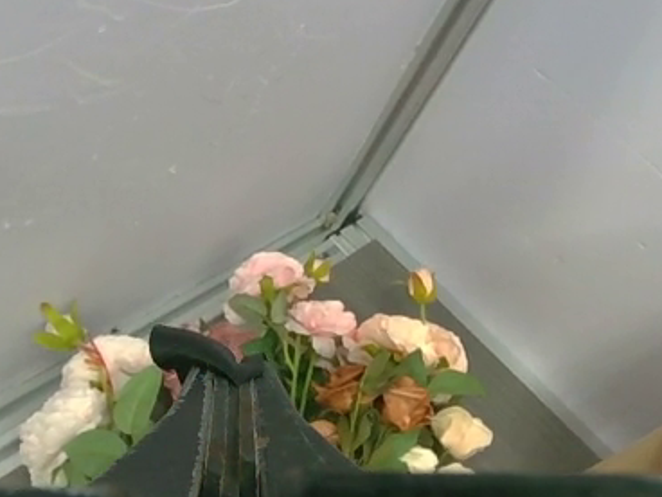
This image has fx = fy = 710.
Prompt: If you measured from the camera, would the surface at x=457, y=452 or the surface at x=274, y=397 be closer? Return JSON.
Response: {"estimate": "surface at x=274, y=397"}

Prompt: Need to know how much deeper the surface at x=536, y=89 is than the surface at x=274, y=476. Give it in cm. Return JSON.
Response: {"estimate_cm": 58.6}

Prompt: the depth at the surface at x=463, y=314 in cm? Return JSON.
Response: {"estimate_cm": 78.3}

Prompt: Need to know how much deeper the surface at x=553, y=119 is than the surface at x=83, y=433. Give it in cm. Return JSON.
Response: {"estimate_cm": 22.0}

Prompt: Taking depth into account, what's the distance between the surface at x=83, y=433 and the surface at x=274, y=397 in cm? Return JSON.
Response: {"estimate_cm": 37.8}

